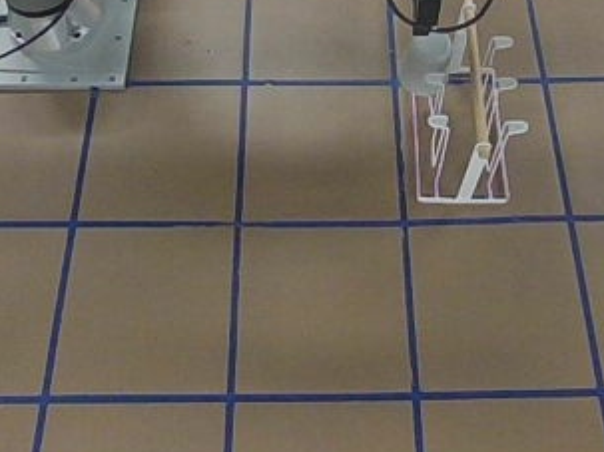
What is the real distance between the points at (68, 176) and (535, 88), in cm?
73.4
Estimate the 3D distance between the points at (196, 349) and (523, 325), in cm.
43.7
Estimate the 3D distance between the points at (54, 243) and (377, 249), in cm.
46.0
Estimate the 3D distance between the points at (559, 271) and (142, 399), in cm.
58.5
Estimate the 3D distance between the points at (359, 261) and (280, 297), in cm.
12.2
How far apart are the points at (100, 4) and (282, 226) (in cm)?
48.0
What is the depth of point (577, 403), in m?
0.936
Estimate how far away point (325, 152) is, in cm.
111.7
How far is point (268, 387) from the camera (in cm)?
95.1
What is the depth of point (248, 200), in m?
1.081
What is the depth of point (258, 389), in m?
0.951
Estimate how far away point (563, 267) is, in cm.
102.5
